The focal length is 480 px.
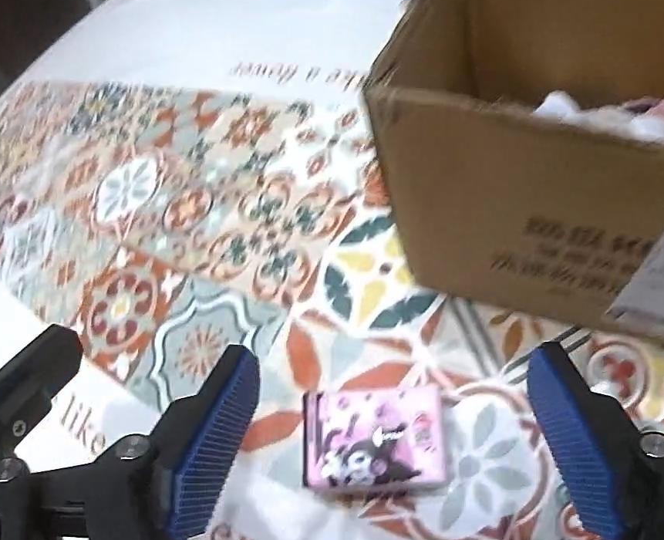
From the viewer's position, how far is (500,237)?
20.5cm

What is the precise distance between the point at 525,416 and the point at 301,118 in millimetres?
310

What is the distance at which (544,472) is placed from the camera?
215mm

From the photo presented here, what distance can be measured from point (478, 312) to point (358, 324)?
0.240ft

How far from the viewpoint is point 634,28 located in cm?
20.8

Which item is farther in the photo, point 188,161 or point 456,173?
point 188,161

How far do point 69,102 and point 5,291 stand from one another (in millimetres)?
323

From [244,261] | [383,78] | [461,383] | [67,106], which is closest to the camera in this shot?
[383,78]

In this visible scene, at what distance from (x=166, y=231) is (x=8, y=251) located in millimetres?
235

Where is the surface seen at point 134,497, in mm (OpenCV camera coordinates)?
(-36, 40, 72)

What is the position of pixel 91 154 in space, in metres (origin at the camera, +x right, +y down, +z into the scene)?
(-0.280, -0.124, 0.486)

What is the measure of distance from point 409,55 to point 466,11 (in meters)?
0.10

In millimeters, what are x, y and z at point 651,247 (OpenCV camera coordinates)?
(129, -7, 161)

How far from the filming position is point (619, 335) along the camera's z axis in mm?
238

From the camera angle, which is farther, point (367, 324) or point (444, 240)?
point (367, 324)

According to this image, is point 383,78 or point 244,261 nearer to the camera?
point 383,78

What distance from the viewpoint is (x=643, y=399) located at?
0.706 feet

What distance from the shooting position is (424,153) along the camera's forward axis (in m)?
0.18

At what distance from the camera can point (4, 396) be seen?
0.363 ft

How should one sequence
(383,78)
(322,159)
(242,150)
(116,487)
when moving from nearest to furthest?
(116,487) < (383,78) < (322,159) < (242,150)

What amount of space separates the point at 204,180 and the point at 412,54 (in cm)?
25.1

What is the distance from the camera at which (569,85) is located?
0.27 metres

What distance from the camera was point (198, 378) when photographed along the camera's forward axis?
30.0 cm
